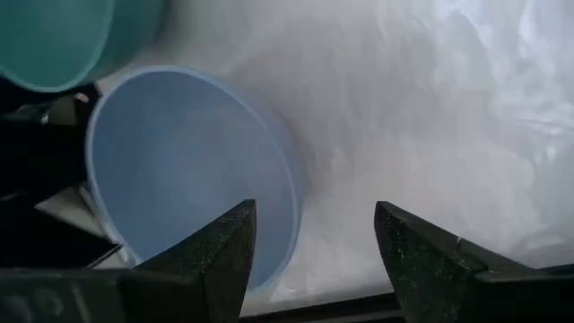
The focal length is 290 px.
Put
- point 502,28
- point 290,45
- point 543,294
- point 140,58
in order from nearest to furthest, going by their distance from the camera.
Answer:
point 543,294, point 502,28, point 290,45, point 140,58

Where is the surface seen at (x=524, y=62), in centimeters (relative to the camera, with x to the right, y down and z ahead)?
(13.1, -5.7, 16.2)

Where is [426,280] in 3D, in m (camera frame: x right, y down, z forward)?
(0.034, 0.029, 0.073)

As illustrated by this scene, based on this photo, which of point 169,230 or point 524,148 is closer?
point 524,148

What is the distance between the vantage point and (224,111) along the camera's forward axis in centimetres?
22.9

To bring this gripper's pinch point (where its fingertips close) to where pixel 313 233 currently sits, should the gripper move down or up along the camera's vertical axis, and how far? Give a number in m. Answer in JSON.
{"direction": "down", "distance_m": 0.043}

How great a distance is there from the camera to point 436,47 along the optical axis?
17.5cm

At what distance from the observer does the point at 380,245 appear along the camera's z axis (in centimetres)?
9.9

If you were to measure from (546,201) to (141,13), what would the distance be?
28.4 centimetres

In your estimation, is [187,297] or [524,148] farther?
[524,148]

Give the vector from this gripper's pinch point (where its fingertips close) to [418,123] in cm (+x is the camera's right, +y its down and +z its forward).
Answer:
(7.4, -4.5, 8.4)

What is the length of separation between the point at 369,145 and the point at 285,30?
102 millimetres

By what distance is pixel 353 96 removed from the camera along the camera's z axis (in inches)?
7.96

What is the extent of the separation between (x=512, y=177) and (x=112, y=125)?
26.2 centimetres

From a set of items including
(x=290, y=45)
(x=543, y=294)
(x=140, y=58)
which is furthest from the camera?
(x=140, y=58)

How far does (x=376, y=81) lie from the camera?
194mm

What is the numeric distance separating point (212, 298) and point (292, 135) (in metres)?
0.175

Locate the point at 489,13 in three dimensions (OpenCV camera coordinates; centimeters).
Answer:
(11.1, -8.3, 16.0)

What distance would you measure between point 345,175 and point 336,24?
4.20 inches

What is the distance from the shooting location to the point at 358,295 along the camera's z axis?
257mm

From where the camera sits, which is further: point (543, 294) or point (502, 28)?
point (502, 28)

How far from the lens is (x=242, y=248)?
0.277 feet

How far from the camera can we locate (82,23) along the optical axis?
0.237 metres

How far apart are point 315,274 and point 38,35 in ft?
0.975

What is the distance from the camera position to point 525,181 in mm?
181

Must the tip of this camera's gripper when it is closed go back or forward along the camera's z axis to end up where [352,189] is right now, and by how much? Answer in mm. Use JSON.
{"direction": "forward", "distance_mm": 116}

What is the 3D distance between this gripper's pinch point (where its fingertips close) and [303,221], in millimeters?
147
